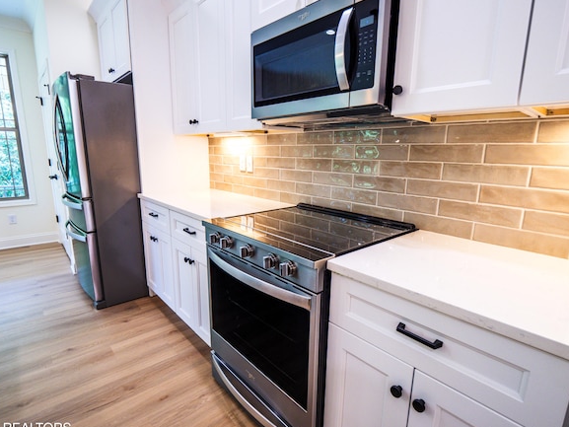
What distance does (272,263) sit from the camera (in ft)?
3.68

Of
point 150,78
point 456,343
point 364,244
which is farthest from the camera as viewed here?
point 150,78

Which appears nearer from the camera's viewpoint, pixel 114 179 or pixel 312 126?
pixel 312 126

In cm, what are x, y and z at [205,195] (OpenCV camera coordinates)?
(-63, -14, 239)

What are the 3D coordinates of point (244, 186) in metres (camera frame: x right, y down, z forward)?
(-0.32, -0.21, 2.36)

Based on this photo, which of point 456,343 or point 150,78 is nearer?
point 456,343

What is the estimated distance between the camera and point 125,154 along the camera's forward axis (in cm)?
236

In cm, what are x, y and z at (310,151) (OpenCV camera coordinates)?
(16, -38, 180)

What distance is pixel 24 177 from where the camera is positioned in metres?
4.03

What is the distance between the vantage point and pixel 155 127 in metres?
2.44

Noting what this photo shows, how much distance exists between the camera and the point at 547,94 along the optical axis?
755 mm

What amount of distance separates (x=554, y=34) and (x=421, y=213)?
773mm

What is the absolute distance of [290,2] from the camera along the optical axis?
1322 millimetres

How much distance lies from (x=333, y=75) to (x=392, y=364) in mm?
1013

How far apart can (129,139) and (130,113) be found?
0.64 feet

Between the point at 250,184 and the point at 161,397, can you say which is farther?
the point at 250,184

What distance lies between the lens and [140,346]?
2.00 m

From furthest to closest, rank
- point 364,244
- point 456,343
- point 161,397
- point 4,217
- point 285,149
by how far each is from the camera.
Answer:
point 4,217, point 285,149, point 161,397, point 364,244, point 456,343

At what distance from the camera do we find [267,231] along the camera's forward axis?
1.32 m

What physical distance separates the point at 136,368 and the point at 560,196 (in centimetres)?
223

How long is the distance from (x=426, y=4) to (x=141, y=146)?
7.08 ft

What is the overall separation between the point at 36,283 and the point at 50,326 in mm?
1007

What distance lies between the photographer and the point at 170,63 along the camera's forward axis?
2.40 meters
